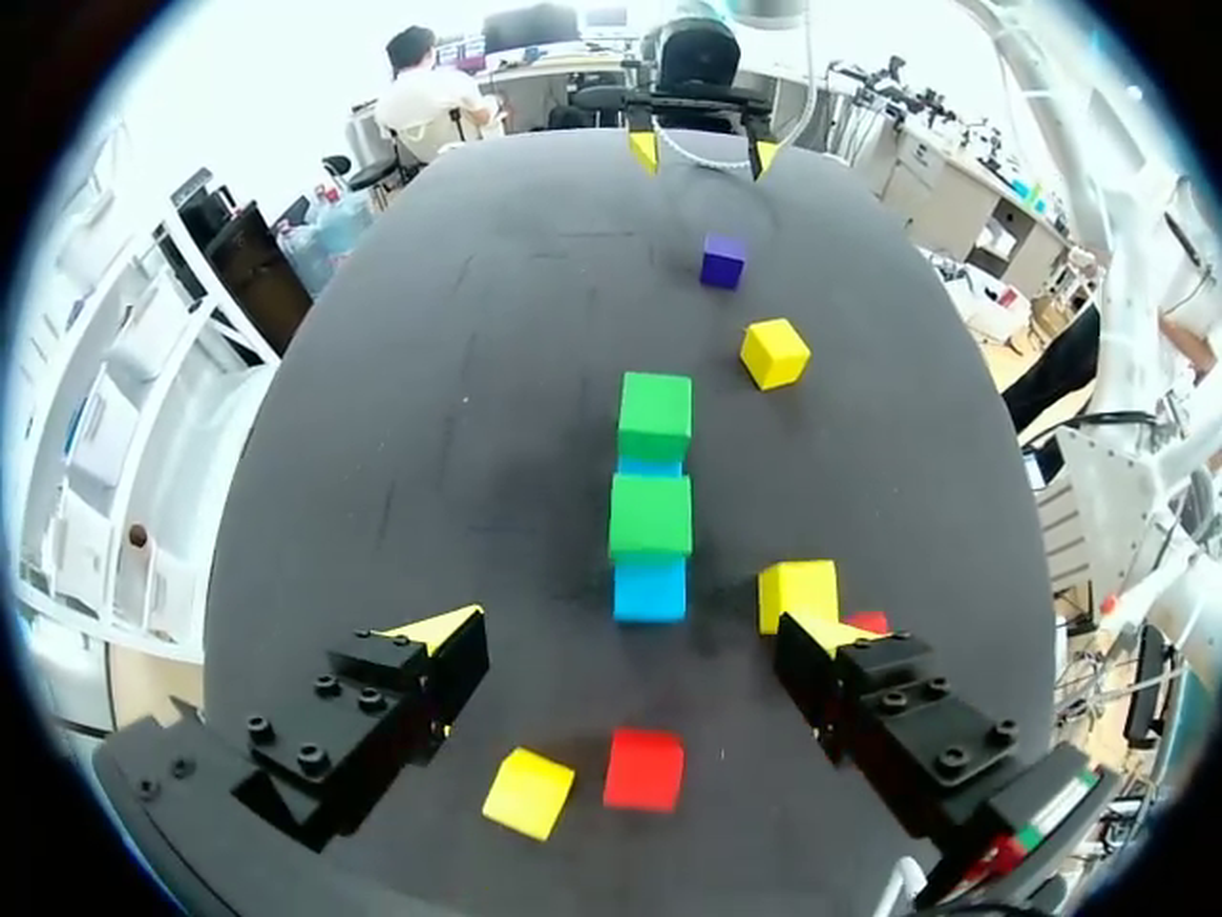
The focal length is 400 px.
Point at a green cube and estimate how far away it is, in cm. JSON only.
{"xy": [655, 402], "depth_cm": 17.0}
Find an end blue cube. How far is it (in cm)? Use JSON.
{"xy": [722, 253], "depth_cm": 26.4}
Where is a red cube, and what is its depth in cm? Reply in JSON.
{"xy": [646, 759], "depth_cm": 13.4}
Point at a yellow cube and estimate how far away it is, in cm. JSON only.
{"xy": [774, 354], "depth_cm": 22.2}
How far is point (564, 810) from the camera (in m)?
0.143
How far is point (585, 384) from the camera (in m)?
0.247
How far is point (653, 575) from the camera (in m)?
0.167
